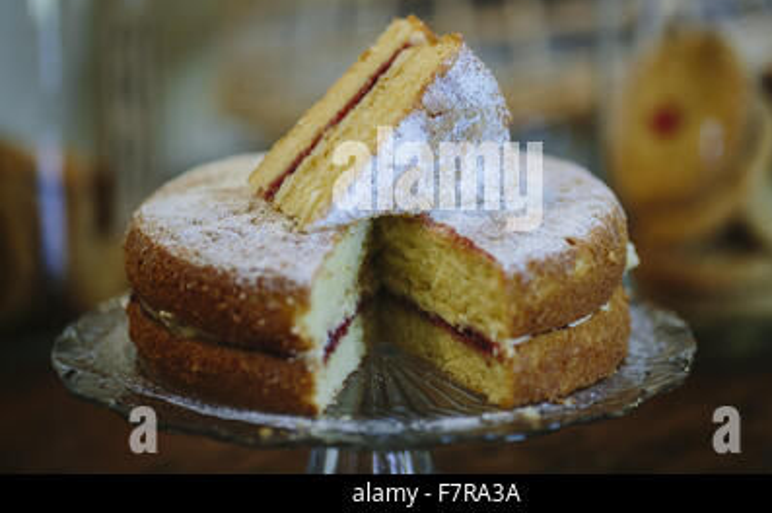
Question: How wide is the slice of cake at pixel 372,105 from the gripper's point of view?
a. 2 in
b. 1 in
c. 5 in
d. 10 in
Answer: a. 2 in

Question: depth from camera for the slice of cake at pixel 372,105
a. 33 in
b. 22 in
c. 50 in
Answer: b. 22 in

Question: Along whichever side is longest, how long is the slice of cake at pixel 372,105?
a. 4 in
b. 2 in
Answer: a. 4 in

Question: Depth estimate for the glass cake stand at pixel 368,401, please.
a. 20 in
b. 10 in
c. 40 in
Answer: a. 20 in

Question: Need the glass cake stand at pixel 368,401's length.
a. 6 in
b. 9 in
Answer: b. 9 in

